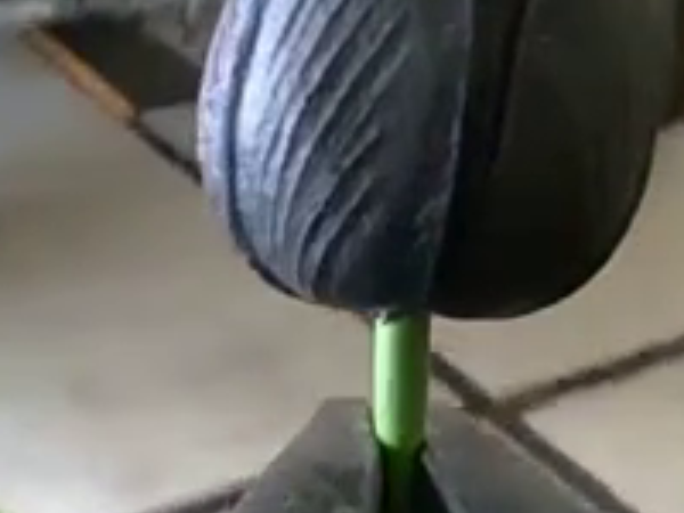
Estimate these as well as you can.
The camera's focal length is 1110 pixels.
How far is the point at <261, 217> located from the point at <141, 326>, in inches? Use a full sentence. The real-world distance between the point at <261, 217> and the point at <141, 326> is approximately 100.9 inches.
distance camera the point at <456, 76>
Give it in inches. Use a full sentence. Measured from the camera, the point at <456, 76> is 3.1 inches away.
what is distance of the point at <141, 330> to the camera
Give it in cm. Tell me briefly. The point at <141, 330> is at a depth of 258.7 centimeters.
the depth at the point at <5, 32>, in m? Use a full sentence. Looking through the camera, the point at <5, 32> is about 4.893 meters away.
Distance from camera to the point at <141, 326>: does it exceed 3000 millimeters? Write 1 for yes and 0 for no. 0
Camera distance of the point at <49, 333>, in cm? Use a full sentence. Along the camera's viewing axis, the point at <49, 333> is 257.8 centimeters out.
